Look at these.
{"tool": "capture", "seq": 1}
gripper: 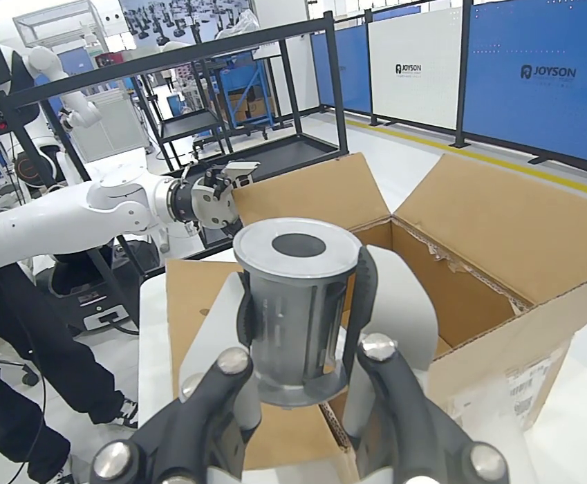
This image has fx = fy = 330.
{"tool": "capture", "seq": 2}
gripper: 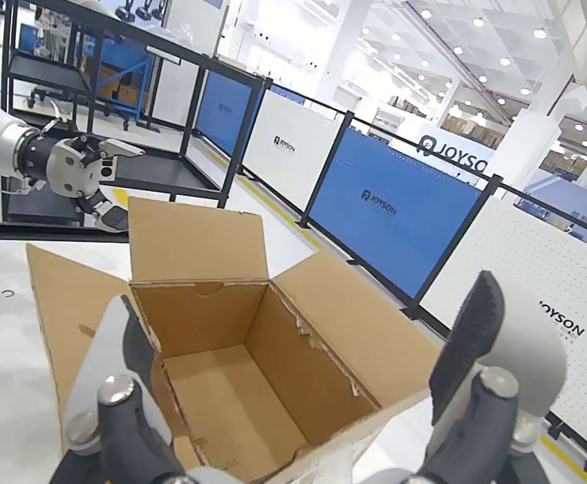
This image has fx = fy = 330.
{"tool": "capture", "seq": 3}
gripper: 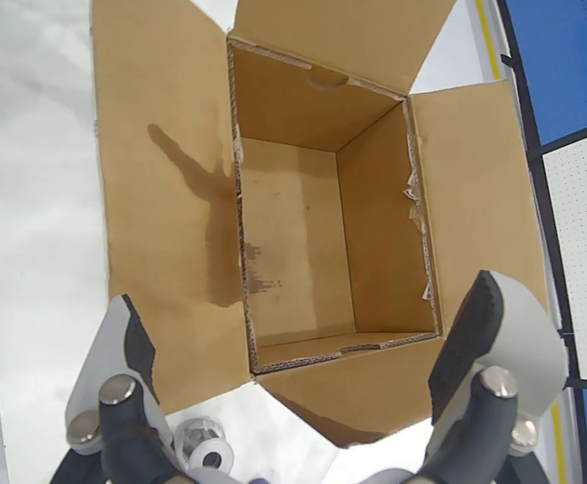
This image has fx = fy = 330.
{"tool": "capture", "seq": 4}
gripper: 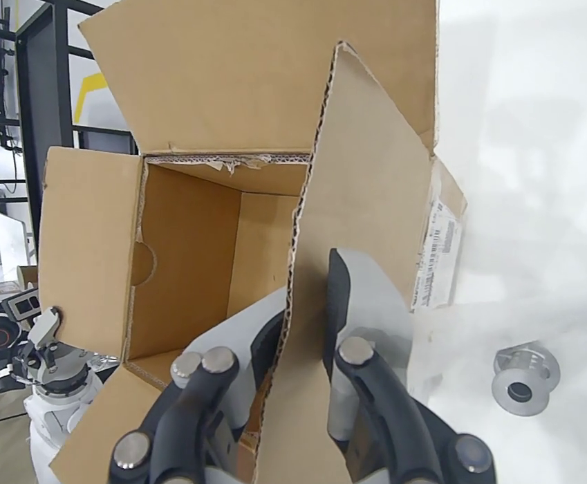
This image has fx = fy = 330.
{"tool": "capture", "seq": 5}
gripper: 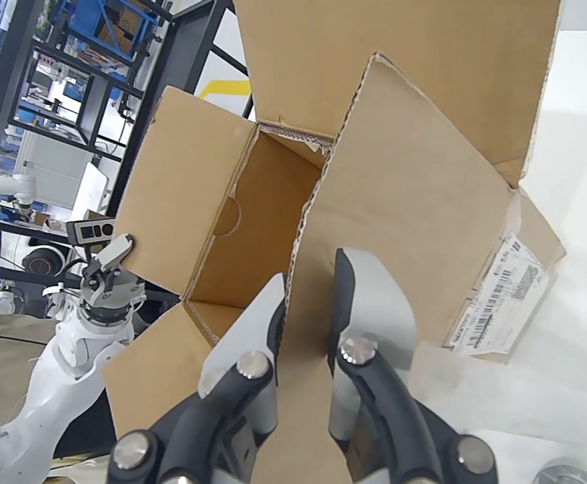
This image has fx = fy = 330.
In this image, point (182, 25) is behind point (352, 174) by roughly 961 mm.
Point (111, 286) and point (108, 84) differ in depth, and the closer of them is point (111, 286).
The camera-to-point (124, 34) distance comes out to 3672 mm.
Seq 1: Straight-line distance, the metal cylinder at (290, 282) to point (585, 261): 334 mm.
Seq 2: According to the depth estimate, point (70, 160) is 462 mm from the camera.
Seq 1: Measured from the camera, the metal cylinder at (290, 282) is 102 mm away.
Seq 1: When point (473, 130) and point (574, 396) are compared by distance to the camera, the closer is point (574, 396).
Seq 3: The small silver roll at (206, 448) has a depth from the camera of 320 mm.
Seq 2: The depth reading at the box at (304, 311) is 513 mm.
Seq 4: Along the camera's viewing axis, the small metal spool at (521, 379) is 275 mm out.
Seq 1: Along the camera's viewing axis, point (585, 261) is 289 mm out.
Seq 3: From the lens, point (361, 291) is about 480 mm away.
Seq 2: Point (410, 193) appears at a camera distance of 2404 mm.
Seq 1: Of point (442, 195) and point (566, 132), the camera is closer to point (442, 195).
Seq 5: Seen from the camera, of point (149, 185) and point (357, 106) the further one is point (149, 185).
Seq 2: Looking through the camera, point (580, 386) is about 1741 mm away.
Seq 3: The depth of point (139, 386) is 79 mm.
